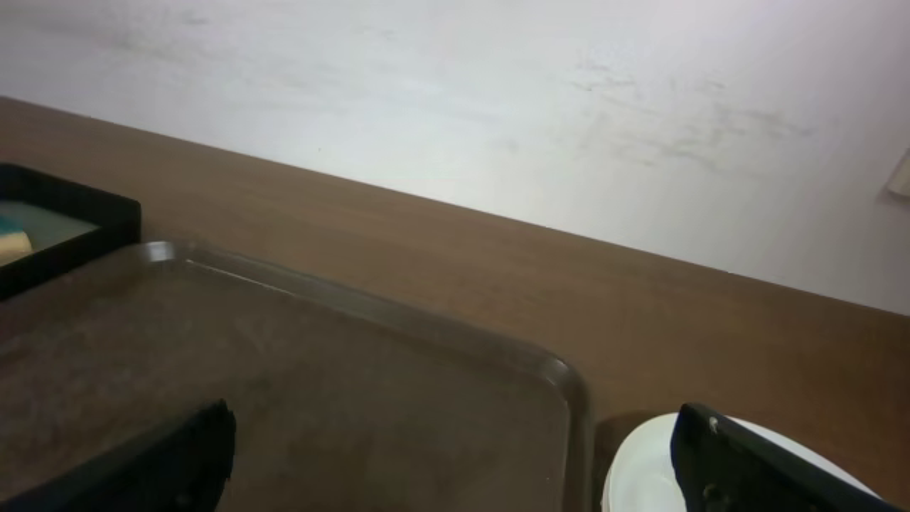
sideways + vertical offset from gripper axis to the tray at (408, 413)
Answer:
It's 2.9 cm left and 15.3 cm down.
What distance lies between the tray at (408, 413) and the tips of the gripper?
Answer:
The gap is 22.6 cm.
